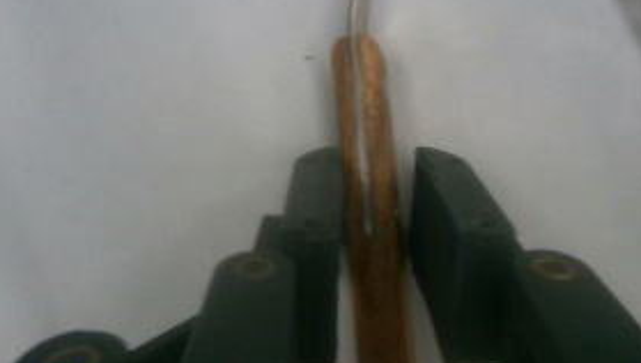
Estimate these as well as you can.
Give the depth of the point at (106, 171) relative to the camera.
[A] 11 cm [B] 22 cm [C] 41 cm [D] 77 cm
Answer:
A
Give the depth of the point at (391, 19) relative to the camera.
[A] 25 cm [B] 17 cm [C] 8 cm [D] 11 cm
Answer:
D
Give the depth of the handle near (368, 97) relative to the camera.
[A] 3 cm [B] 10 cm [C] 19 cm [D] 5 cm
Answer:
B
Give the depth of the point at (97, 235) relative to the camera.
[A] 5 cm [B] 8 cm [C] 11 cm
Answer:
C
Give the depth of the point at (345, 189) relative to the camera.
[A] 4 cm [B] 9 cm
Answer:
B
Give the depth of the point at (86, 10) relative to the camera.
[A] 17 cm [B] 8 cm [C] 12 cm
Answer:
C
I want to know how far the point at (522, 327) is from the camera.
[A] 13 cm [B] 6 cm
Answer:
B
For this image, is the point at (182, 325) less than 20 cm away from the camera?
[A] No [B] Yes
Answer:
B
